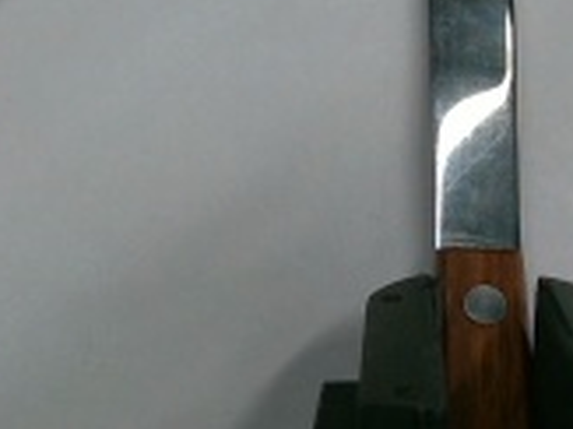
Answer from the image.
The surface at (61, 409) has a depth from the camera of 11.3 cm.
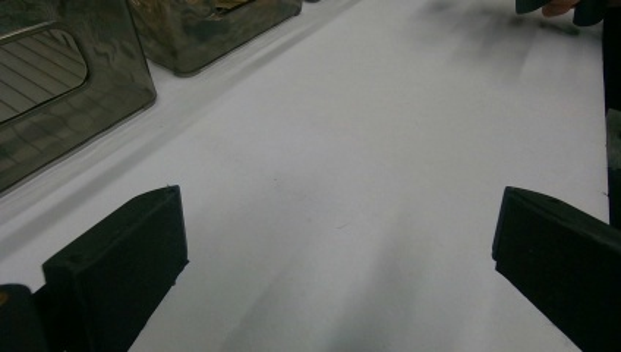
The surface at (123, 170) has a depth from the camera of 16.3 cm.
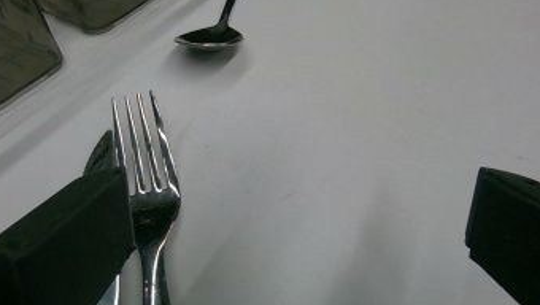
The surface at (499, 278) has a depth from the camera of 7.4 cm.
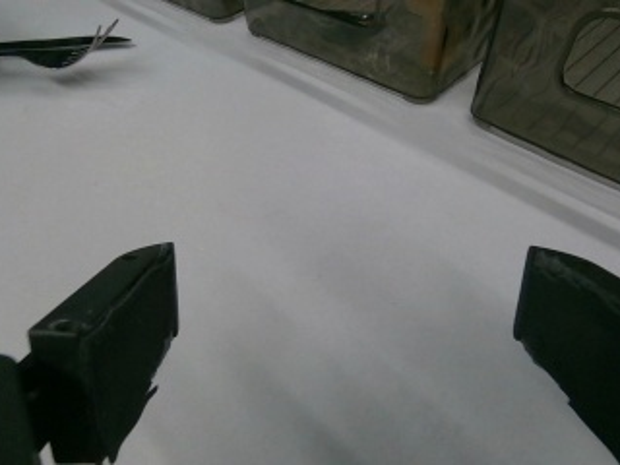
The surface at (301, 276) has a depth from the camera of 16.1 cm.
